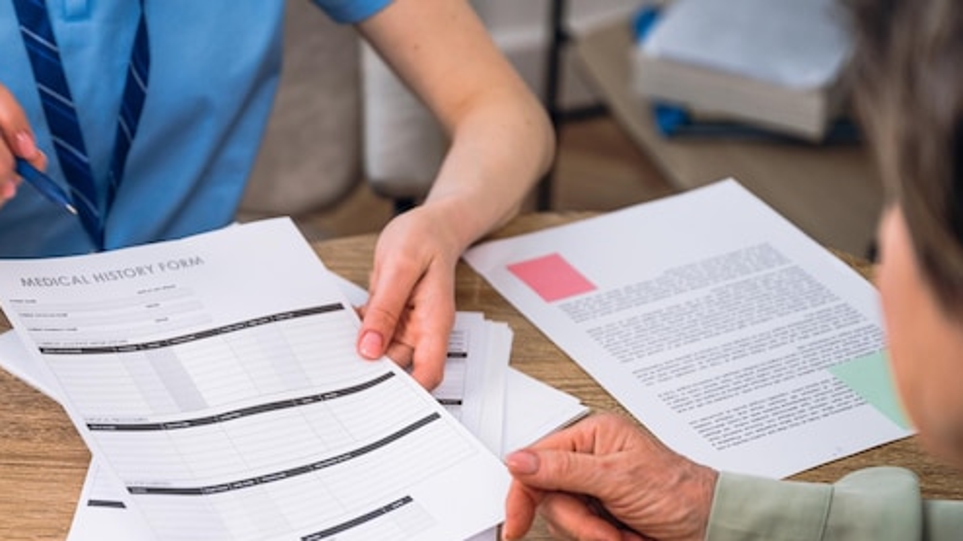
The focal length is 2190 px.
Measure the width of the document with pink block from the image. Approximately 0.18 metres
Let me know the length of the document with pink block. Approximately 0.33 metres
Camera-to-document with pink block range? Approximately 1.54 metres
